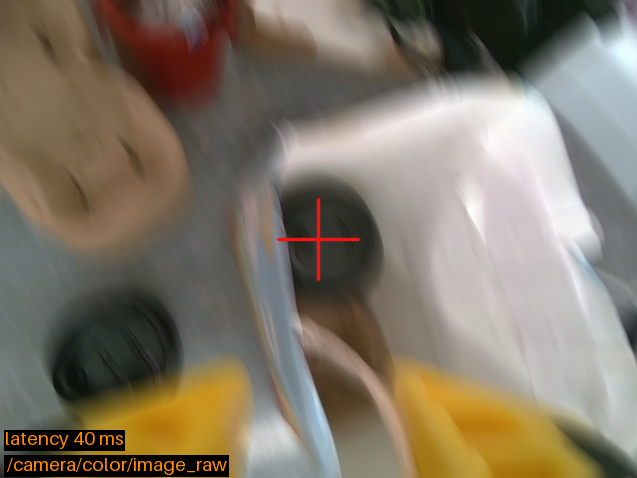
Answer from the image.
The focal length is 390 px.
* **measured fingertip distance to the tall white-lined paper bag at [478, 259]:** 16 centimeters
